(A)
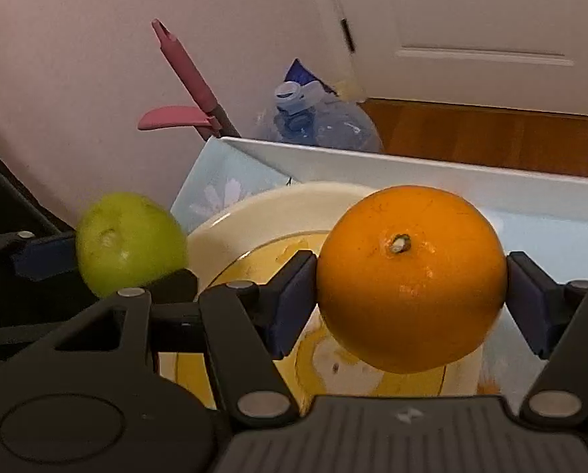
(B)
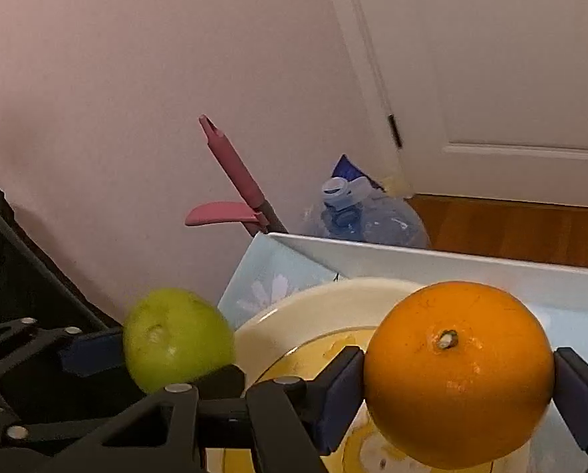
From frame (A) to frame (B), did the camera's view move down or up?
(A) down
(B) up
B
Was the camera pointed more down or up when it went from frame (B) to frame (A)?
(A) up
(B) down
B
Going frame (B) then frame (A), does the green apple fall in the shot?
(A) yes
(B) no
B
